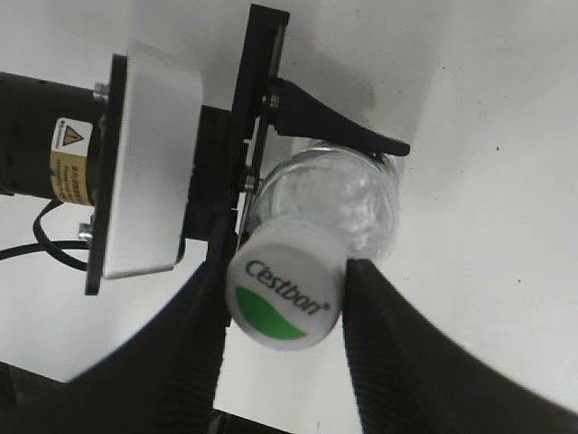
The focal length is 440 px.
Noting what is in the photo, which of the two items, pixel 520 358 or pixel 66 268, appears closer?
pixel 520 358

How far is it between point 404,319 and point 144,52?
100mm

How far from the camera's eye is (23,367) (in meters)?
0.410

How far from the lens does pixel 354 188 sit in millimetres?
171

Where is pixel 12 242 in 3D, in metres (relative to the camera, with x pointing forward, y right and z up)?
(0.366, -0.228, -0.035)

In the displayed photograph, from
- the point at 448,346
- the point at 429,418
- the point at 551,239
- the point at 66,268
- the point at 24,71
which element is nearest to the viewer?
the point at 429,418

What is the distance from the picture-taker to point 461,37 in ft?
0.802

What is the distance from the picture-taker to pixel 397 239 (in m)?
0.285

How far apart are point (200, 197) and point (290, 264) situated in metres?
0.094

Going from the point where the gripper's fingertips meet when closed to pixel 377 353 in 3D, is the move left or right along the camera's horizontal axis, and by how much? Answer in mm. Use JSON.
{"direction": "right", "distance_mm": 18}

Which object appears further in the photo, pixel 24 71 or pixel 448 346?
pixel 24 71

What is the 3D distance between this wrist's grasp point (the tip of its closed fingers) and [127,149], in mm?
61

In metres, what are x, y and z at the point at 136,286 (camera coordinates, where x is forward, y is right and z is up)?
(0.349, -0.121, -0.067)

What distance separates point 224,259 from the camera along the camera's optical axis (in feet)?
0.715

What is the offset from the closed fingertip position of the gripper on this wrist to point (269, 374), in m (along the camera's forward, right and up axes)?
(0.219, -0.016, -0.108)

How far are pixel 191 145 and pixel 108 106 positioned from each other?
2.5 cm

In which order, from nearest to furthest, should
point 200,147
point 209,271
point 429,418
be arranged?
point 429,418 → point 209,271 → point 200,147

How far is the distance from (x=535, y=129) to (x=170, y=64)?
0.680ft

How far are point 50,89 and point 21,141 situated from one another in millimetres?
27

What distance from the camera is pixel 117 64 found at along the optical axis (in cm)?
12.7

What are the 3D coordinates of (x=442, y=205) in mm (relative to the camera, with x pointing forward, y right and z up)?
(272, 93, -3)

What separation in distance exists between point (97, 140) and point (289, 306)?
128mm

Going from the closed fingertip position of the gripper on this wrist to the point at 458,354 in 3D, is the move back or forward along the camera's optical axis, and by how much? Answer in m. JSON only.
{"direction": "back", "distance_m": 0.045}

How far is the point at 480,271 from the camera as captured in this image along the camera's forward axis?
277 mm

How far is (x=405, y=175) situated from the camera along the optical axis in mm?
273

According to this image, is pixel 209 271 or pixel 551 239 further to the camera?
pixel 551 239

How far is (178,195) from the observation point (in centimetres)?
13.6
